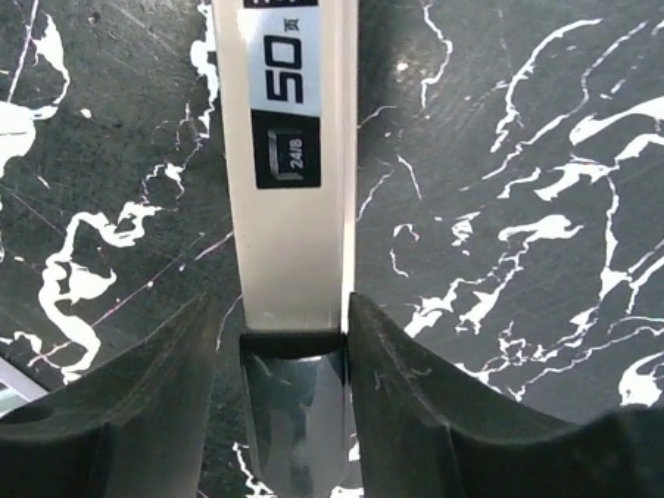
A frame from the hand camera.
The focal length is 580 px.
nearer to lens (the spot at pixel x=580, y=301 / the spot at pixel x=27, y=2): spot at pixel x=27, y=2
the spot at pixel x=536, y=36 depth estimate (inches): 5
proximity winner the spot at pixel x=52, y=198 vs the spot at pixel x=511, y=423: spot at pixel x=511, y=423
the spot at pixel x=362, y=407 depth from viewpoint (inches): 5
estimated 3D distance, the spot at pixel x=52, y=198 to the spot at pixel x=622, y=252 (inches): 7
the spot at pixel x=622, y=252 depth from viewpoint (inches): 7
